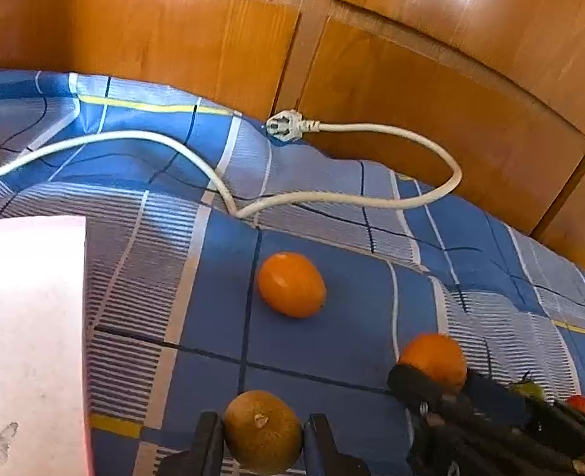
[request] Depth check: is the surface at column 240, row 333 in front of the surface at column 307, row 185 from the camera's point of view?
[reply] Yes.
[request] What's the range from the camera to the surface at column 371, row 92? A rough figure will do.
[reply] ~369 mm.
[request] What depth would a depth sensor at the camera report for the surface at column 236, row 16? A rough figure will do.
[reply] ~318 mm.
[request] Distance of the surface at column 448, row 297 from the lens? A rough figure will do.
[reply] ~270 mm.
[request] The surface at column 291, row 37 is further than the surface at column 275, row 287 by how much? A rough figure will do.
[reply] ~131 mm.
